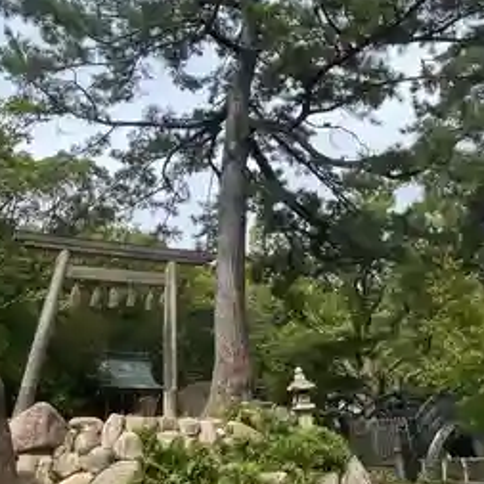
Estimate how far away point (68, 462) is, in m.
7.070
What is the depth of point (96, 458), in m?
7.070
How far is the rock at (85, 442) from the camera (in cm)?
733.6
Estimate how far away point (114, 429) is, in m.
7.410
